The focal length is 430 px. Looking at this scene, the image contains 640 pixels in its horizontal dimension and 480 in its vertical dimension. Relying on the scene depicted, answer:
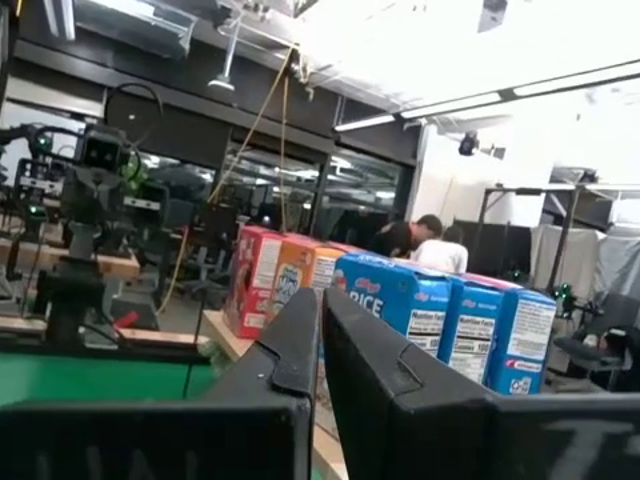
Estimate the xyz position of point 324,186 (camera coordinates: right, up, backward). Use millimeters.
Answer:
(40, 554, -4468)

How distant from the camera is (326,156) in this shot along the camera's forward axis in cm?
446.8

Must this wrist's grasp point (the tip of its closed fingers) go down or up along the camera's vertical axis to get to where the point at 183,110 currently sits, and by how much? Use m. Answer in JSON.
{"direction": "up", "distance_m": 1.197}

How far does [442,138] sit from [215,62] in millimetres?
2418

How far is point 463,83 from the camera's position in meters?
3.994

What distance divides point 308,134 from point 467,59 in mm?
1578

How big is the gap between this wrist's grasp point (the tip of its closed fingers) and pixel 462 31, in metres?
3.771

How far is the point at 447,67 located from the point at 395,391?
4.206 m

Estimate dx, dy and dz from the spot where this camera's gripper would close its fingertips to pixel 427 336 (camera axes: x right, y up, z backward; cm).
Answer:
(6.5, -4.2, -16.7)

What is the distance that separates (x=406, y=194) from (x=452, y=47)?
5.290ft

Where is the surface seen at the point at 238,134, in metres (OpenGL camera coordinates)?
(-0.793, 1.020, -4.119)

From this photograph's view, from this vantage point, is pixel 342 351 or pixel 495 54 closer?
pixel 342 351

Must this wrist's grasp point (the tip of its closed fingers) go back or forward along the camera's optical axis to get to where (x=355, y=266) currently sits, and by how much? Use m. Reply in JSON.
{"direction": "forward", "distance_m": 0.201}

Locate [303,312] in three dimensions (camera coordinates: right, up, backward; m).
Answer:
(-0.004, -0.015, -0.089)

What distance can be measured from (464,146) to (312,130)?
1.605m

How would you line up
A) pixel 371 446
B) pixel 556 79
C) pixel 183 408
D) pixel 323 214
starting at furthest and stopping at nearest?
pixel 323 214 > pixel 556 79 > pixel 371 446 > pixel 183 408

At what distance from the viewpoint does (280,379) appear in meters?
0.063

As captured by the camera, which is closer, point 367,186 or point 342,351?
point 342,351

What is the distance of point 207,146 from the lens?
12.868ft

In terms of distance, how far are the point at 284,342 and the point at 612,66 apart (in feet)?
13.361

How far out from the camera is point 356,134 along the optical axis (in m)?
4.589

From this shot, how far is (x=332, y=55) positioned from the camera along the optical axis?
157.83 inches

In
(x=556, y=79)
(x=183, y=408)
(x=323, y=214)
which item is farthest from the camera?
(x=323, y=214)

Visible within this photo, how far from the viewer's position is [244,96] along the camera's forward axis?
4126mm

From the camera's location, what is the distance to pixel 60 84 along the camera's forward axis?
3.393m

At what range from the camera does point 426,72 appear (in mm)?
3981

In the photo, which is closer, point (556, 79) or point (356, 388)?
point (356, 388)
